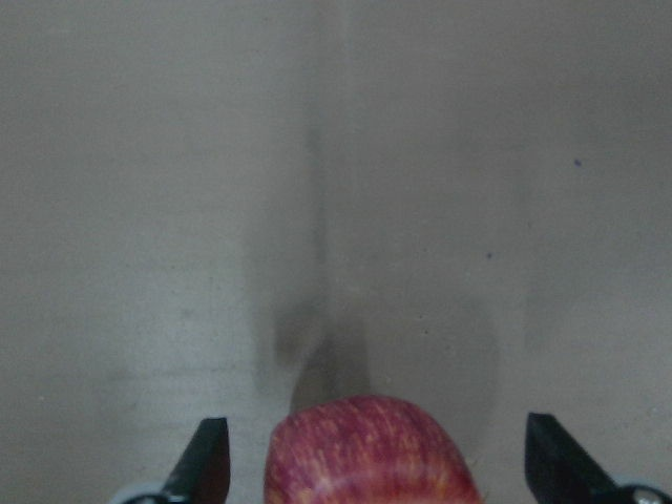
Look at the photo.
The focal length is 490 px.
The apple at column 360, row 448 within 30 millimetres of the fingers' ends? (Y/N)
N.
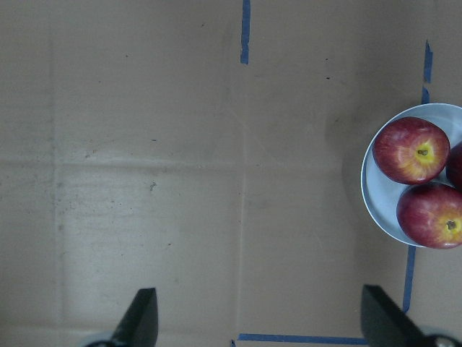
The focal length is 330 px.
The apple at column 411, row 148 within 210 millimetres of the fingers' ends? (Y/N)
N.
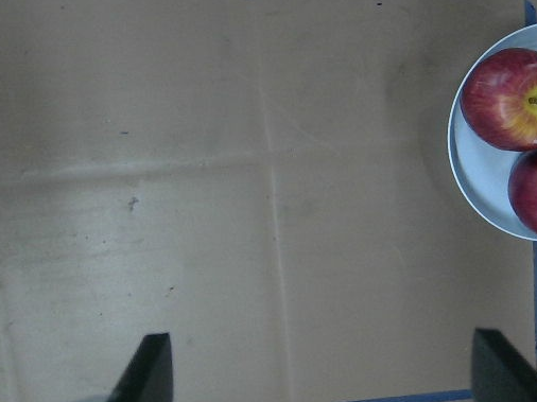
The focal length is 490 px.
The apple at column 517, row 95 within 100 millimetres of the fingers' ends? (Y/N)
N.
